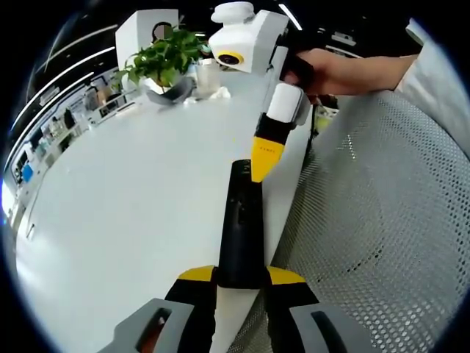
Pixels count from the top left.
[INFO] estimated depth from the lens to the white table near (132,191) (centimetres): 19
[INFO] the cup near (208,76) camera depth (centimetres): 42
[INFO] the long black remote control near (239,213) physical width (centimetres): 4
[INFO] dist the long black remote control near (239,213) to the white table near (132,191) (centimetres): 17
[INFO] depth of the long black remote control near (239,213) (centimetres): 14
